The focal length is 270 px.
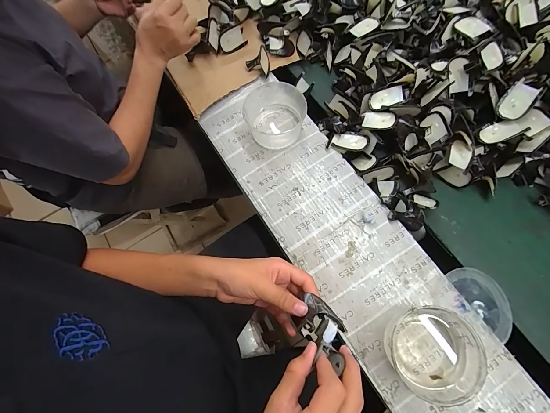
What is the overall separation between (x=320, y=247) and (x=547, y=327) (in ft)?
1.220

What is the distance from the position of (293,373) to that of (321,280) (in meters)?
0.212

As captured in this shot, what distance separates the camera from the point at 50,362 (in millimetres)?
188

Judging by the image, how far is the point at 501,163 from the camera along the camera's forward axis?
0.525 meters

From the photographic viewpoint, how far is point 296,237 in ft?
1.602

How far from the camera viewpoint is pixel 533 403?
0.392 metres

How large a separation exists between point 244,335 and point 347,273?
0.934ft

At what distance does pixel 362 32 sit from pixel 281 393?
2.151ft

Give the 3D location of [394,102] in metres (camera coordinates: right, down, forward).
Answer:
(0.221, -0.192, 0.508)

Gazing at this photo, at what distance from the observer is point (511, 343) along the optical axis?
0.416m

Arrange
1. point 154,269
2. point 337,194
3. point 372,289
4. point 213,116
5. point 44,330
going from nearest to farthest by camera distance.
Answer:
point 44,330, point 154,269, point 372,289, point 337,194, point 213,116

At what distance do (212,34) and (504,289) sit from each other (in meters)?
0.748

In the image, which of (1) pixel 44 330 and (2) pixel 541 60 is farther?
(2) pixel 541 60

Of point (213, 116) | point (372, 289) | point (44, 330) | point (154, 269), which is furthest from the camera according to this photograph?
point (213, 116)

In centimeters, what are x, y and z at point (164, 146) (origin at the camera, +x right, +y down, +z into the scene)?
(-27.3, -14.9, 68.0)

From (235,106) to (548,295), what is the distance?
0.667 m

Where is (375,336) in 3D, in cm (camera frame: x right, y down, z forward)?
(15.7, 20.3, 42.9)

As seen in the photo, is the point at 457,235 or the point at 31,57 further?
the point at 457,235

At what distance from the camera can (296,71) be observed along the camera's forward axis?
0.633m

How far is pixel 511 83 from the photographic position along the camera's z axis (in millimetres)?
484

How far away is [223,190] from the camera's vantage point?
824 millimetres

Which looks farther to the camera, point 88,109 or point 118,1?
point 118,1

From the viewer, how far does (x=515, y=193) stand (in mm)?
510
